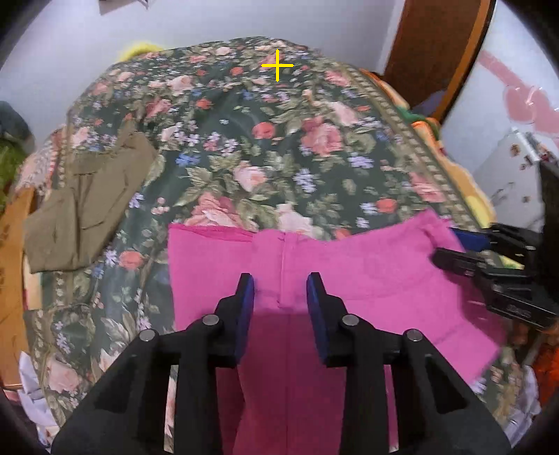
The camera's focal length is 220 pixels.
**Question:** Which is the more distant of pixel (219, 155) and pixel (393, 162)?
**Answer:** It would be pixel (393, 162).

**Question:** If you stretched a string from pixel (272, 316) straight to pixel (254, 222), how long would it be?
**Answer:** My estimate is 3 inches.

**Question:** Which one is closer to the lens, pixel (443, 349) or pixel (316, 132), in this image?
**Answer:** It's pixel (443, 349).

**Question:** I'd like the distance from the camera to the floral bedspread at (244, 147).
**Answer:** Roughly 9 inches from the viewpoint.

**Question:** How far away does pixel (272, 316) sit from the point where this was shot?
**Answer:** About 4 inches from the camera.

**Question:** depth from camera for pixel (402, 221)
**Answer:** 8 inches.

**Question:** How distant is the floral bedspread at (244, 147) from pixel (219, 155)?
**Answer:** It's about 1 inch.

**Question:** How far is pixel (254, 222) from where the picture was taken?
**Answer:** Roughly 7 inches.

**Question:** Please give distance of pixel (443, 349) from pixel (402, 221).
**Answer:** approx 5 inches

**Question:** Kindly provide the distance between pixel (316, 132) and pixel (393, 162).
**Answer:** My estimate is 4 inches.

